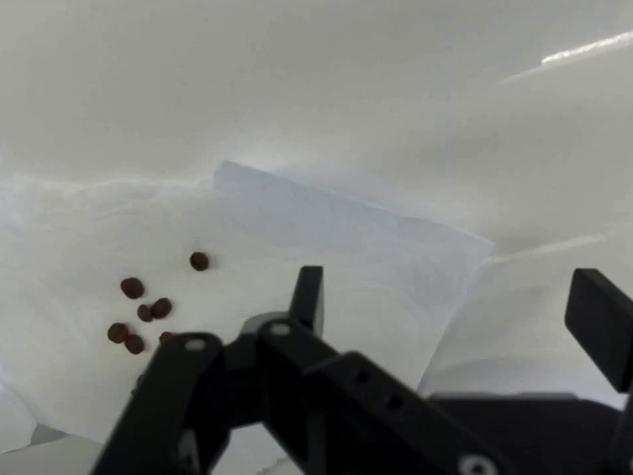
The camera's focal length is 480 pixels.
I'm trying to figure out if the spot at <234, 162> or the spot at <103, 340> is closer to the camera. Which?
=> spot at <234, 162>
